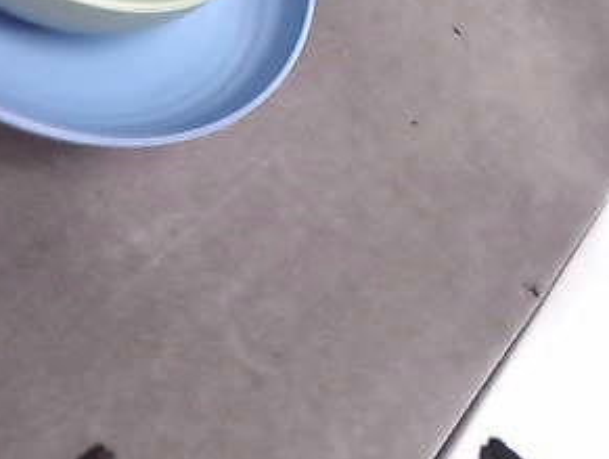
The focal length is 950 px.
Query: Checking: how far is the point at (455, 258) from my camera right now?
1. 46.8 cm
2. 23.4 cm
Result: 1. 46.8 cm
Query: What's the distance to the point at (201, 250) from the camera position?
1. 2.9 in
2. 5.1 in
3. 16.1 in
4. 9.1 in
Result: 3. 16.1 in
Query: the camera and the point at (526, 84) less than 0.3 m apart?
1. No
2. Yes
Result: 1. No
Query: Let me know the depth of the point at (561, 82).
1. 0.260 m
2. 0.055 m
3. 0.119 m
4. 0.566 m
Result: 4. 0.566 m
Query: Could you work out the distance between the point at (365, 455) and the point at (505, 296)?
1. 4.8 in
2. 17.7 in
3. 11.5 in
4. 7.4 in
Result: 1. 4.8 in
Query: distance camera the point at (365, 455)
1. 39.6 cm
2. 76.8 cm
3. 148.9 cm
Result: 1. 39.6 cm
